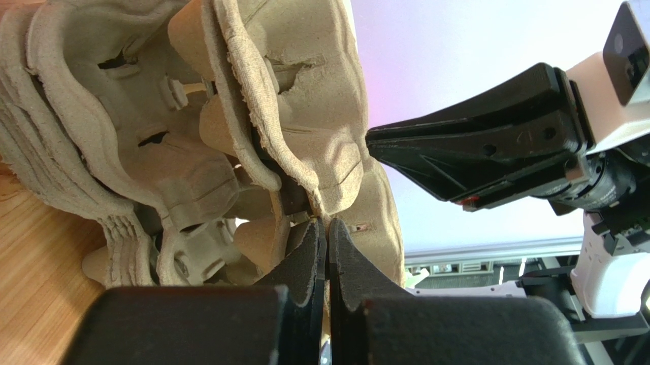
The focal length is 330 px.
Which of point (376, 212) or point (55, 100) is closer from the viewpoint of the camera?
point (55, 100)

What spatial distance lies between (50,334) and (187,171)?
11.8 cm

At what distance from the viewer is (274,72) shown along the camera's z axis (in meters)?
0.183

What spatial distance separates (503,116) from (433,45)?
1.321ft

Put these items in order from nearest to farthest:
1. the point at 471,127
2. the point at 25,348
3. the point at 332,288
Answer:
the point at 332,288, the point at 25,348, the point at 471,127

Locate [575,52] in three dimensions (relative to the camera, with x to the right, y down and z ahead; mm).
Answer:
(416, -225, 552)

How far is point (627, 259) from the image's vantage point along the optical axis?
330 mm

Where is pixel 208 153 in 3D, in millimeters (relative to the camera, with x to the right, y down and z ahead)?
(-68, -18, 184)

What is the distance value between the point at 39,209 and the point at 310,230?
0.537 ft

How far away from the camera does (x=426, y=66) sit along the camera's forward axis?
1.910ft

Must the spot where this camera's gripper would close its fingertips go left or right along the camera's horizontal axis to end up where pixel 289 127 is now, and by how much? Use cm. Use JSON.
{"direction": "left", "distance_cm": 2.0}

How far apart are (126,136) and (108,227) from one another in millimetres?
51

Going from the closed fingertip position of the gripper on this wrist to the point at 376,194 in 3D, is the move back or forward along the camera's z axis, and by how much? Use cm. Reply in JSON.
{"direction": "forward", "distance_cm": 6.5}

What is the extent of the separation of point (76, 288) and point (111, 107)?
111 millimetres

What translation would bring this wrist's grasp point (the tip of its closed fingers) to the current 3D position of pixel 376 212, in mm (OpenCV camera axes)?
(31, -1, 68)

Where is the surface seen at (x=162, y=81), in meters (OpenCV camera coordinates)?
(-0.100, -0.063, 0.197)

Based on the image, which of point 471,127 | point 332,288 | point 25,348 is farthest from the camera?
point 471,127

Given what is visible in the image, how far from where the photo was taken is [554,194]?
0.789 ft

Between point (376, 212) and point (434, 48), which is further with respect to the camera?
point (434, 48)

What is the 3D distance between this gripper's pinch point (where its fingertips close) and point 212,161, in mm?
81

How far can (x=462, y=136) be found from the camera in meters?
0.216

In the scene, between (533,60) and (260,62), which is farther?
(533,60)

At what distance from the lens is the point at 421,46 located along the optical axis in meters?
0.562

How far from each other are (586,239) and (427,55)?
0.372 meters

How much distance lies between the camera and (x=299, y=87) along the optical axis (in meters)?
0.188

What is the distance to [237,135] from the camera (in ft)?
0.405

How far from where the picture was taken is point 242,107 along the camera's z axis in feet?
0.405
